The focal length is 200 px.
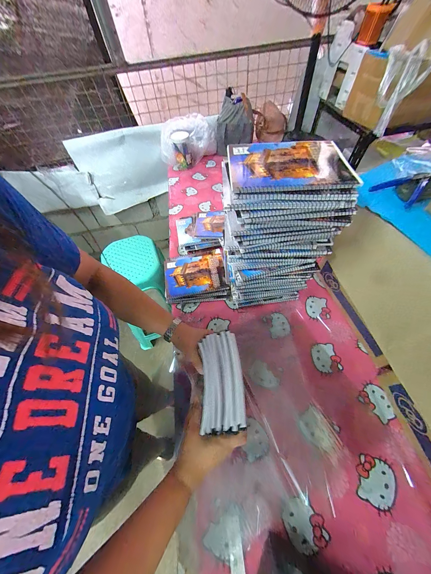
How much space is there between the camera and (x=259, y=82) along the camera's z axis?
1110mm

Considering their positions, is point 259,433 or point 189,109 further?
point 189,109

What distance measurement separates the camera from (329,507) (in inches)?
15.41

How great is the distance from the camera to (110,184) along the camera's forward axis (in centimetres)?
131.6

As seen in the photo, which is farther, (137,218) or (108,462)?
(137,218)

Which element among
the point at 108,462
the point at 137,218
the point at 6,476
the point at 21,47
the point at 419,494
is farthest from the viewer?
the point at 137,218

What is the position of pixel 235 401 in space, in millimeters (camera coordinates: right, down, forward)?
(32, 185, 327)

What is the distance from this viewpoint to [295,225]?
1.246 ft

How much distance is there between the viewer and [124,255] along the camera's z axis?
1.001 metres

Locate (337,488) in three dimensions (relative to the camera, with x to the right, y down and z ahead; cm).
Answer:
(24.4, 40.5, 40.8)

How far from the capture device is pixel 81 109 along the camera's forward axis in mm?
1061

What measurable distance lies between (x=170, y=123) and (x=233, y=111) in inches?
13.75

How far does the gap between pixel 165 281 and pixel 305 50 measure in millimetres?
1347

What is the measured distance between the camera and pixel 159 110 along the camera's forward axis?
1130 mm

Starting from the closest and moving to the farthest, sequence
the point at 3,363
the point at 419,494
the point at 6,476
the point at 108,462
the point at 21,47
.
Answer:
the point at 6,476, the point at 3,363, the point at 108,462, the point at 419,494, the point at 21,47

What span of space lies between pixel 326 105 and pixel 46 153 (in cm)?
160.8

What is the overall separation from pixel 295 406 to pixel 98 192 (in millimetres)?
1544

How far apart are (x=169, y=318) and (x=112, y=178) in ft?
4.178

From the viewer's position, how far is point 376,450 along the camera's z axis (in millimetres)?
437

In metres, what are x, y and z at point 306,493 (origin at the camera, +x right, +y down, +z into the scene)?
(0.182, 0.411, 0.405)

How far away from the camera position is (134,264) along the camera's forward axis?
0.963 metres

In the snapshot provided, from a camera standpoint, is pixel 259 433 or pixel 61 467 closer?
pixel 61 467

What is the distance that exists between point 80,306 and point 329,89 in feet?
5.213
